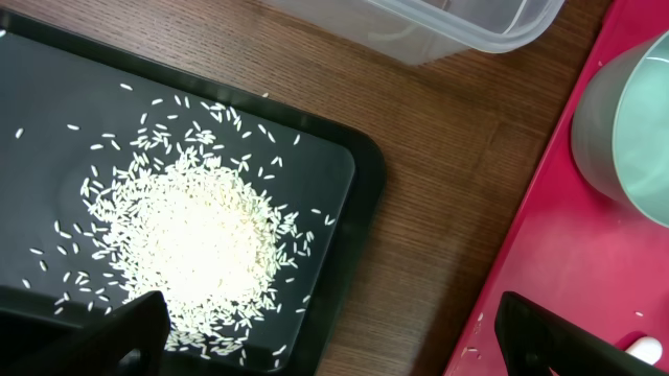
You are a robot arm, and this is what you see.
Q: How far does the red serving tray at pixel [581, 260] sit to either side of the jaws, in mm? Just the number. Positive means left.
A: -179
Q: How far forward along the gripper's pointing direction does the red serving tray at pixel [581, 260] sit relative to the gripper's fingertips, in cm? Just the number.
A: 12.6
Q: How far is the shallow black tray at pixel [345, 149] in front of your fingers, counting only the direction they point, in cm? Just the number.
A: 13.1
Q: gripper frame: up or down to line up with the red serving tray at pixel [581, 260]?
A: down
